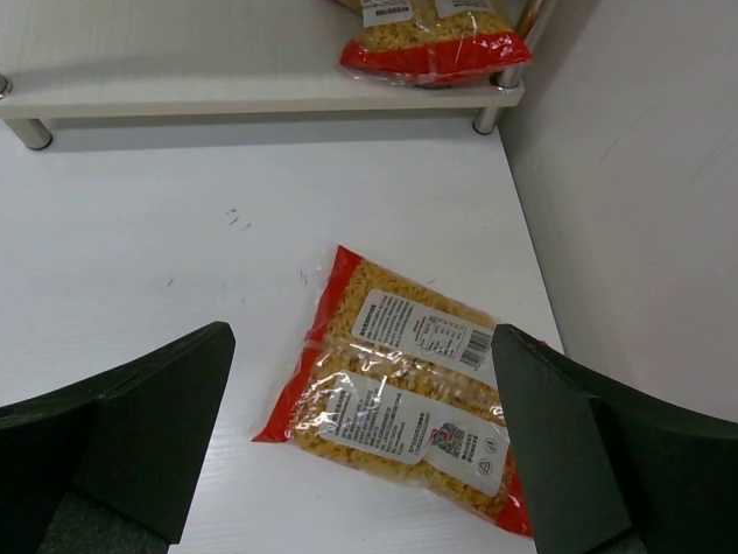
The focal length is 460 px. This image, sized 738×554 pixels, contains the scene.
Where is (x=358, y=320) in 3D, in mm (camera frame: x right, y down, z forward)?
(-8, 34, 357)

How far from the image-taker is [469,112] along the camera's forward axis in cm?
51.7

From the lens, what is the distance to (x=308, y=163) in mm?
470

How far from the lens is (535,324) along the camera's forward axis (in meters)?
0.42

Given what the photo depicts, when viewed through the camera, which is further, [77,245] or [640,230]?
[77,245]

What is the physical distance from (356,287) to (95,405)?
30.0 centimetres

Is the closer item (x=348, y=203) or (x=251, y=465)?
(x=251, y=465)

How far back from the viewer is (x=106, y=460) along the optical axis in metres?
0.08

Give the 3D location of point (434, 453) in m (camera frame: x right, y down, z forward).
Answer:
(0.047, 0.127, 0.330)

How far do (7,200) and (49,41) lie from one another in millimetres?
150

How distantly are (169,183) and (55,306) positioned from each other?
147mm

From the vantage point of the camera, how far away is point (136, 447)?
3.68 inches

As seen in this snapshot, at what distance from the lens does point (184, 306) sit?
1.318ft

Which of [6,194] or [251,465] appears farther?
[6,194]

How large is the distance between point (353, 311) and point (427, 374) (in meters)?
0.08

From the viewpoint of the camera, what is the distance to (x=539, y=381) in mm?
106

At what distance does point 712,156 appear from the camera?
0.925 ft

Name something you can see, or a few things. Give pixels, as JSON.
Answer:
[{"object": "red-edged clear bag", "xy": [403, 393]}]
